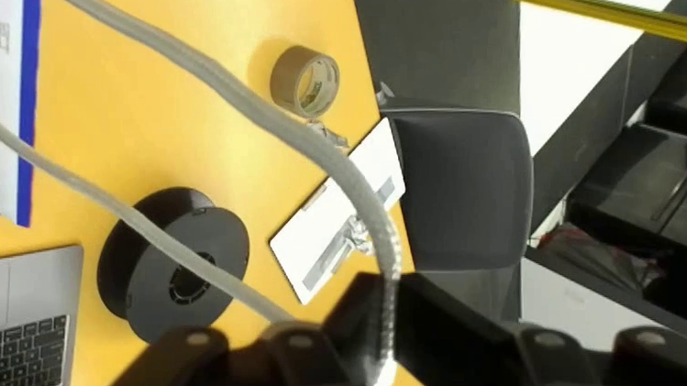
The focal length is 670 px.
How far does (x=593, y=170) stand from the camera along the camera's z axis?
556.0 centimetres

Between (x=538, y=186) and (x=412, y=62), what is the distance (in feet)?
7.036

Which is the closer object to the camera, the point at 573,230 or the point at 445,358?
the point at 445,358

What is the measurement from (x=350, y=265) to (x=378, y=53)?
5.670ft

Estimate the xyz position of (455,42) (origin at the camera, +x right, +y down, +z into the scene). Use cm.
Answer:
(51.3, -70.2, 326.3)

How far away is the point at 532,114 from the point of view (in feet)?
14.068

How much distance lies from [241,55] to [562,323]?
16.037 ft

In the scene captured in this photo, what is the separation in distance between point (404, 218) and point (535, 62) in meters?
2.929

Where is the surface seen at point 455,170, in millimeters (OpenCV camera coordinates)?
(202, -40, 1275)

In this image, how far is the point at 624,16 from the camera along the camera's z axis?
129.59 inches

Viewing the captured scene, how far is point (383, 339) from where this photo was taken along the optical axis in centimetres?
12.9

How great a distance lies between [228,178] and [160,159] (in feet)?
0.413

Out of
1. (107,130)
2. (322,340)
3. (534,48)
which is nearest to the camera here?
(322,340)

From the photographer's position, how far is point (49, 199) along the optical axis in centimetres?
71.0

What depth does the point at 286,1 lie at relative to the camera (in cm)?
87.9

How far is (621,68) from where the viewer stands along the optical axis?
5038mm

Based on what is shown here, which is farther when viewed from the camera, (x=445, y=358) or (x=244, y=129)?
(x=244, y=129)

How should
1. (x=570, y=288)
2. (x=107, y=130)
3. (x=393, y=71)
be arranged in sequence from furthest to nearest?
(x=570, y=288)
(x=393, y=71)
(x=107, y=130)

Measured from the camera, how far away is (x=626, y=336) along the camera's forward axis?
0.427ft

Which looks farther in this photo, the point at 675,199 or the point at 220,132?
the point at 675,199

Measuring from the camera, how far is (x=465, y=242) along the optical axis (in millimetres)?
1417

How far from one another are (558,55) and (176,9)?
3768 mm

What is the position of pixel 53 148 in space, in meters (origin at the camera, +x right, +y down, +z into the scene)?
(-0.311, -0.048, 0.695)
